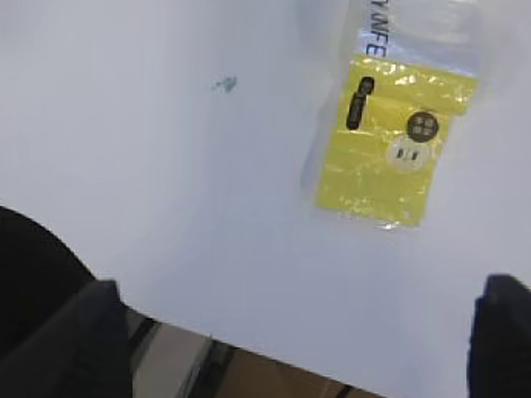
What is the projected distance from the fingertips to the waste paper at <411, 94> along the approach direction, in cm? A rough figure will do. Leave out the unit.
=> 12
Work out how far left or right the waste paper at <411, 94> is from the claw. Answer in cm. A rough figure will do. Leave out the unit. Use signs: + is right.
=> 4
